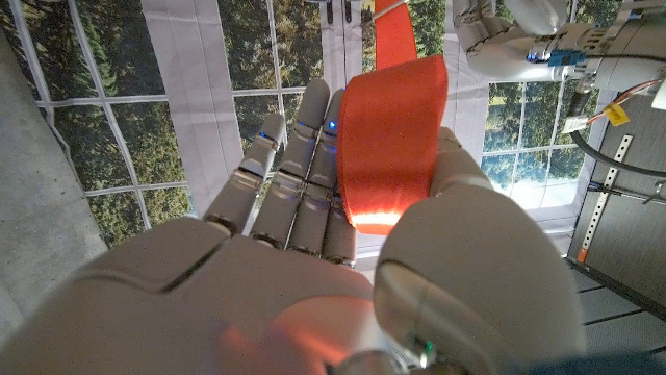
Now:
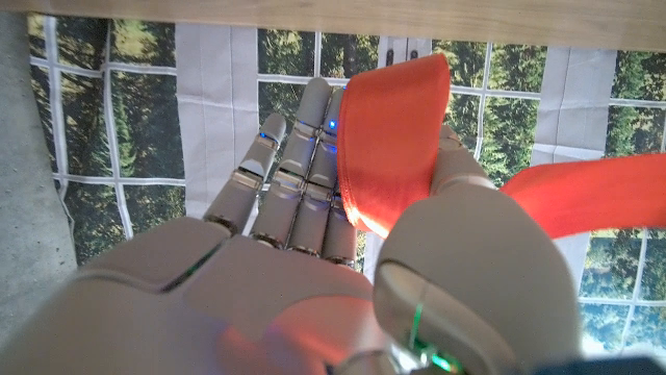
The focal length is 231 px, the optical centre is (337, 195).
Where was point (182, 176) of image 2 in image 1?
[163, 92]
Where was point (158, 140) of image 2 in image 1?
[134, 57]
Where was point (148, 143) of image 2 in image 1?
[125, 61]
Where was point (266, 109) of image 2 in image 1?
[228, 21]
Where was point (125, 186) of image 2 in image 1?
[112, 105]
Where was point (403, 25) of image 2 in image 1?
out of view
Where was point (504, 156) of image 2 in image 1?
[423, 47]
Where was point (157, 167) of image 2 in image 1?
[138, 84]
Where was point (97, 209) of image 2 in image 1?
[91, 129]
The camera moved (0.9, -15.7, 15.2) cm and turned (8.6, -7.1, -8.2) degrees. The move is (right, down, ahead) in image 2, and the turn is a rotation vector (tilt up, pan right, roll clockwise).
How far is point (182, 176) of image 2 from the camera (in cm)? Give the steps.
Match in image 1: (163, 92)
Lens distortion: small, but non-square pixels can throw off triangulation
Depth by eye ≈ 48.2 cm
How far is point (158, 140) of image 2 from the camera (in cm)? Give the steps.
Match in image 1: (134, 57)
Lens distortion: small, but non-square pixels can throw off triangulation
Depth by eye ≈ 46.5 cm
